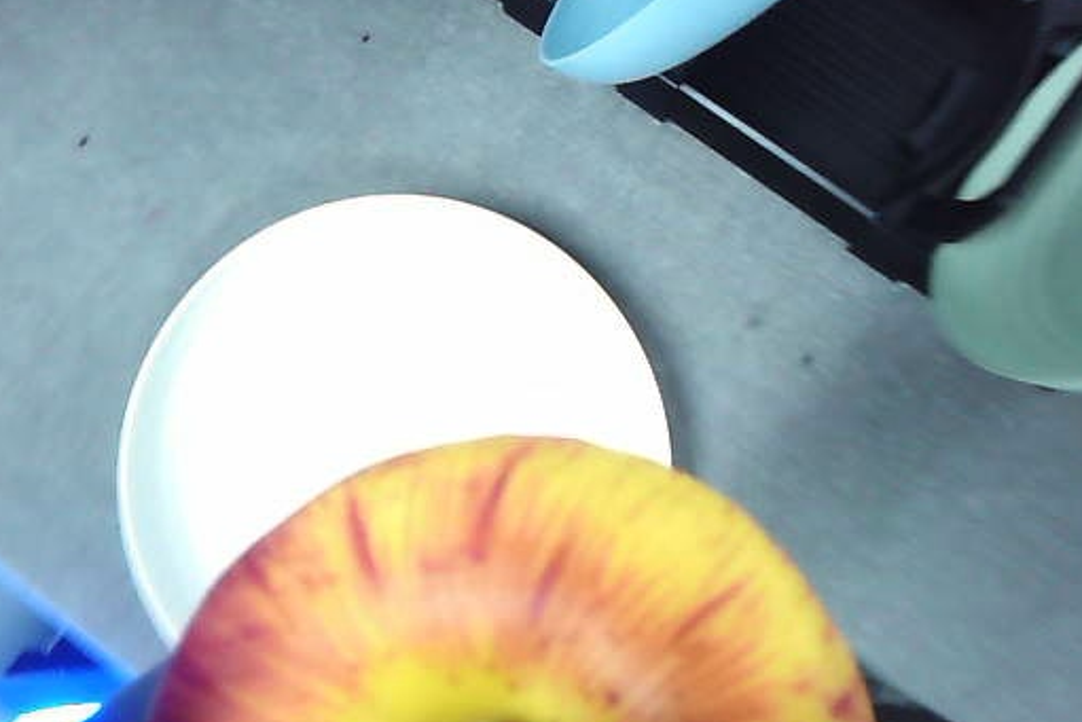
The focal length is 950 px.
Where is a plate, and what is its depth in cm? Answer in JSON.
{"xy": [377, 394], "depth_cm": 37.3}
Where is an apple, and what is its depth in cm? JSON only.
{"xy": [513, 714], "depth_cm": 8.1}
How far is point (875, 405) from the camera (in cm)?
36.7
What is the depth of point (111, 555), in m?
0.379
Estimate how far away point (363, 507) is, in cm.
8.7
